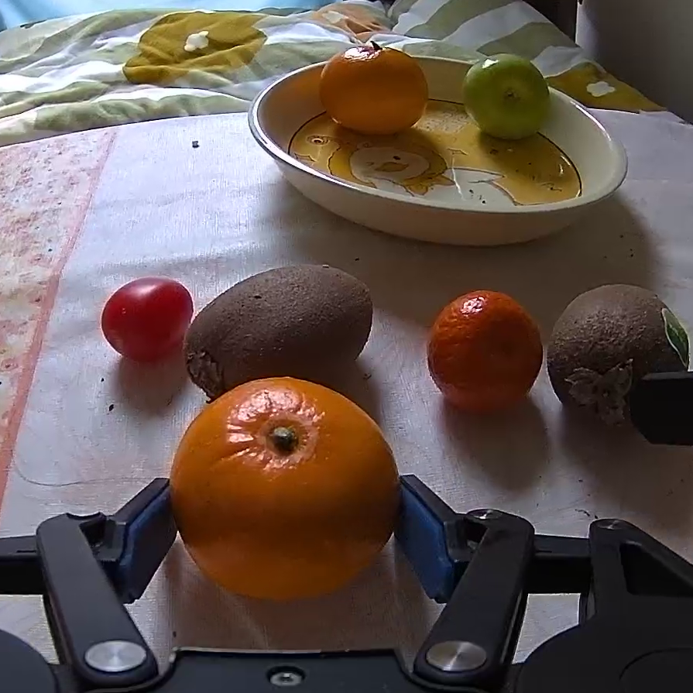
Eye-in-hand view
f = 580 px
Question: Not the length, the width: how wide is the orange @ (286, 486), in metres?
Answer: 0.052 metres

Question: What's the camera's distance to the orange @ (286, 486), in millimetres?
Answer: 119 millimetres

